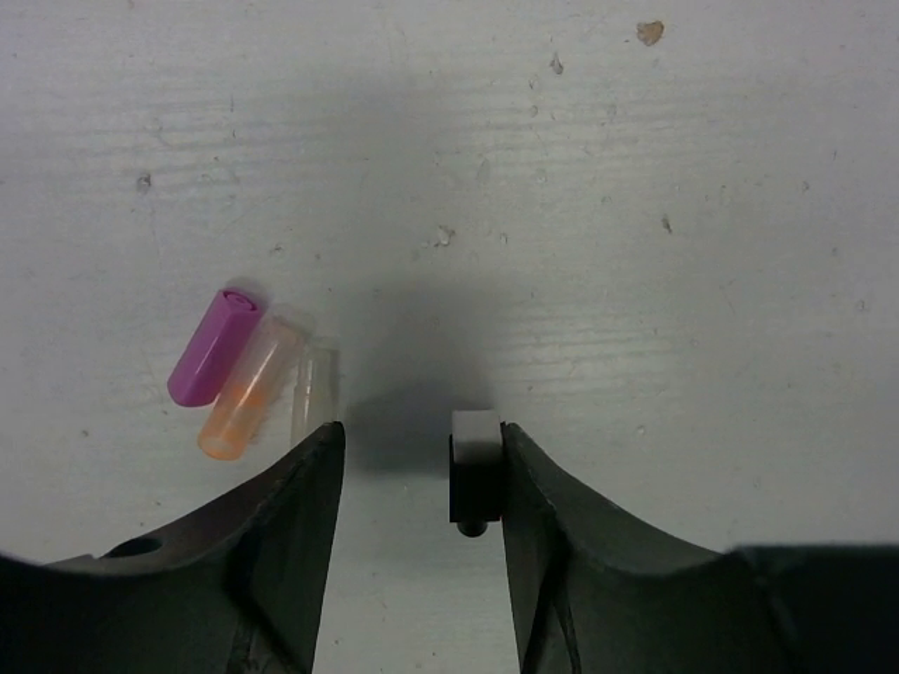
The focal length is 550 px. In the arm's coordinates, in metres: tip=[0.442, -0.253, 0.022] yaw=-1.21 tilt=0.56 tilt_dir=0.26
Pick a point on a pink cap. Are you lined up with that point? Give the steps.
Pink cap: pixel (232, 316)
Where the gripper would land: (427, 417)
Error right in the image ≈ -0.049 m
Error up in the image ≈ 0.032 m
Image right, in the arm's axes = (cos(yaw), sin(yaw)) = (cos(-1.21), sin(-1.21)) = (0.353, -0.936)
Image up, in the arm's axes = (-sin(yaw), cos(yaw)) = (0.936, 0.353)
Move = error right × image right + error up × image up = -0.049 × (0.353, -0.936) + 0.032 × (0.936, 0.353) = (0.013, 0.057) m
Target = tip + move = (0.442, -0.253) + (0.013, 0.057) = (0.455, -0.196) m
Length of the move = √(0.013² + 0.057²) = 0.058 m
Lined up (within 0.02 m)? 0.058 ≥ 0.02, so no
